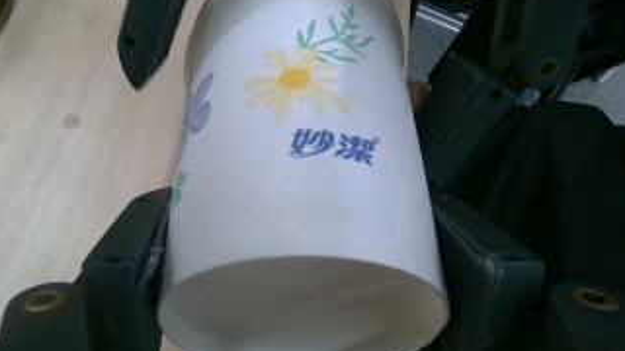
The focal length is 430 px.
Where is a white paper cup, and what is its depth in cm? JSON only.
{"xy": [301, 297], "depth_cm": 6.6}
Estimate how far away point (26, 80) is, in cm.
16.8
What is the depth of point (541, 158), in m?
0.27
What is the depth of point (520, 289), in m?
0.06
